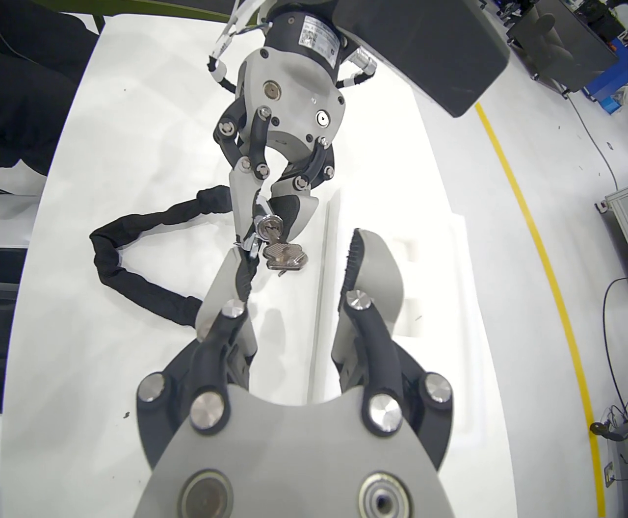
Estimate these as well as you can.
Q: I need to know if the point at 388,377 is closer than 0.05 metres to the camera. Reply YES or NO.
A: NO
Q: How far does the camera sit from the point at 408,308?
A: 0.300 metres
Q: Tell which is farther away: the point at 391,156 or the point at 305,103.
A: the point at 391,156
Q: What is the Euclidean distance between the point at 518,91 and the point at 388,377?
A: 3.323 metres
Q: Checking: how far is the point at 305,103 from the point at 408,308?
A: 0.264 metres
